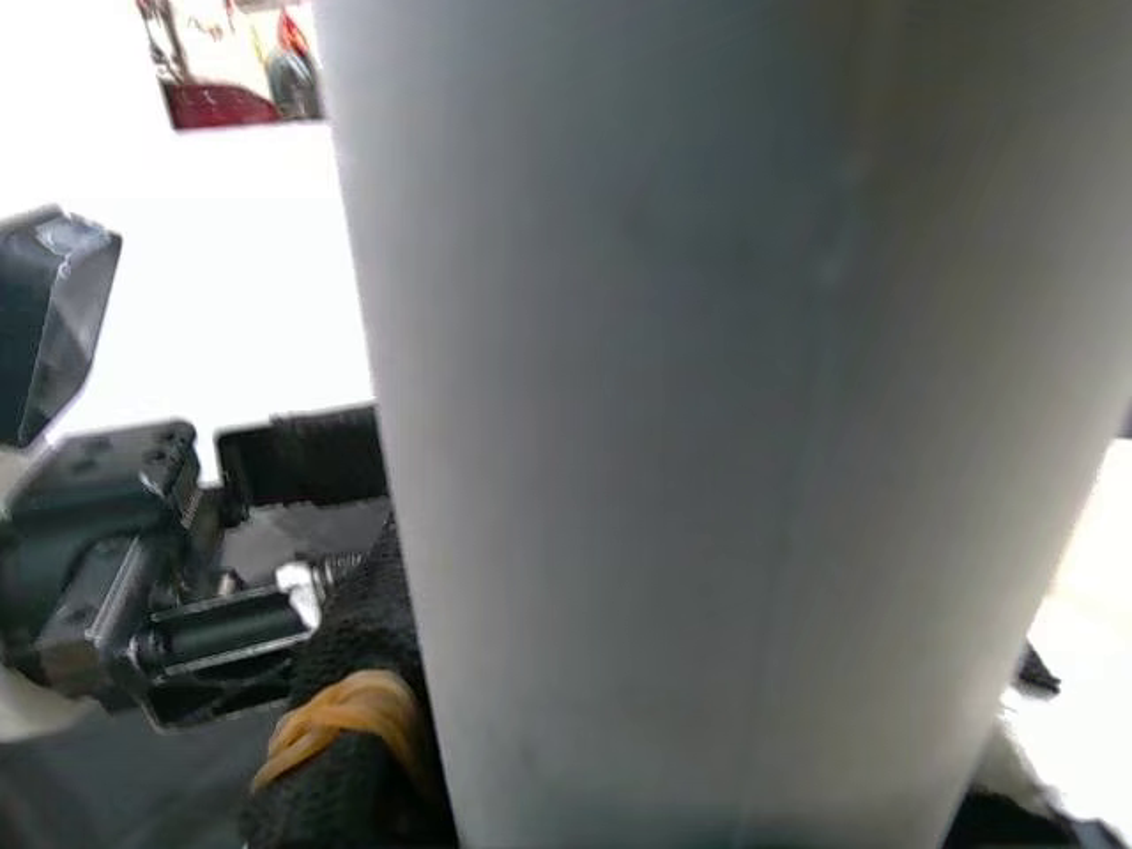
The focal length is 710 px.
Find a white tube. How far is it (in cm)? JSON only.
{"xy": [749, 292], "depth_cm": 4.3}
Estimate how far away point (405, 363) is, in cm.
5.4
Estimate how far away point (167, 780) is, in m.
0.22
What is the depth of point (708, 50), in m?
0.04
